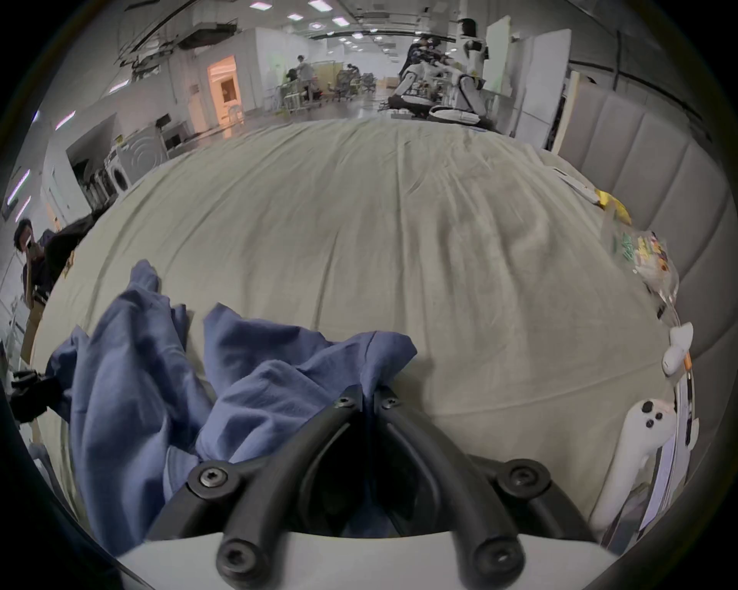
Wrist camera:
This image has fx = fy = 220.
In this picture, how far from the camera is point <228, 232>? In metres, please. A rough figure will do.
0.19 m
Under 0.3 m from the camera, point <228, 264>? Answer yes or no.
yes
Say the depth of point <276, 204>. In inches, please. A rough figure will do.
8 in
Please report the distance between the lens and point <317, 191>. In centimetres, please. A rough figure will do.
22 cm
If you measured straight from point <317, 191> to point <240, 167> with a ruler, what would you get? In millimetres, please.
203 mm
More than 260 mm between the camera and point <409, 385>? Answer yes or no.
no
